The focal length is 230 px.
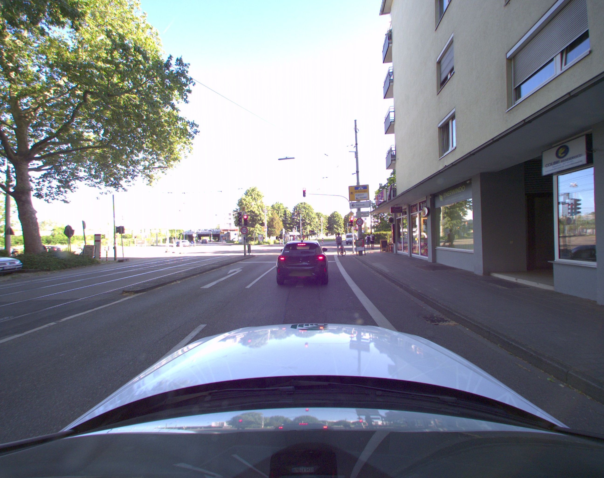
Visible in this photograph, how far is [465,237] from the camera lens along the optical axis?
30.0 ft

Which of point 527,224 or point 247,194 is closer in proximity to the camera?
point 527,224

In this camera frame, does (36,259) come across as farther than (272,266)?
Yes

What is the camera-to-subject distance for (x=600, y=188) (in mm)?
3934

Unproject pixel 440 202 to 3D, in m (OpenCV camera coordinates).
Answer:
(5.85, -1.48, 9.82)

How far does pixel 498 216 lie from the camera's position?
6.99 m

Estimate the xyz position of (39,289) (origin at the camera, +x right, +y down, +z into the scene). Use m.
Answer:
(-8.72, 1.67, 7.39)

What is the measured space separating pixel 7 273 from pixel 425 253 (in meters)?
21.4

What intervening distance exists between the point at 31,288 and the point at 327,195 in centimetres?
1819

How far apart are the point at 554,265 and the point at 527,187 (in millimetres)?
3442

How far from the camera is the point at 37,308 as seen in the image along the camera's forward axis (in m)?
5.18

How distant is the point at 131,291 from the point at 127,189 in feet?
67.2

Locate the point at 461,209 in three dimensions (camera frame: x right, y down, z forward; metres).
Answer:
(6.44, -1.15, 9.35)

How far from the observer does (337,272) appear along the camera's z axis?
986 centimetres

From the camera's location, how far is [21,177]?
14434 millimetres

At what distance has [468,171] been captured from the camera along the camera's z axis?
6.94 metres

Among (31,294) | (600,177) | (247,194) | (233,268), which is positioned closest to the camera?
(600,177)

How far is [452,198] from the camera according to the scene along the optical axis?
29.1ft

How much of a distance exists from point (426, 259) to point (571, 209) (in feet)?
23.3

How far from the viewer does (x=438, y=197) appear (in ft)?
32.9

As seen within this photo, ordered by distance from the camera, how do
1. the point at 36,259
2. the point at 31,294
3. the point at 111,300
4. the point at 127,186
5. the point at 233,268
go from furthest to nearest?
the point at 127,186, the point at 36,259, the point at 233,268, the point at 31,294, the point at 111,300

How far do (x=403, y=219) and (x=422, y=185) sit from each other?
270 inches

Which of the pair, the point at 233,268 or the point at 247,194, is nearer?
the point at 233,268
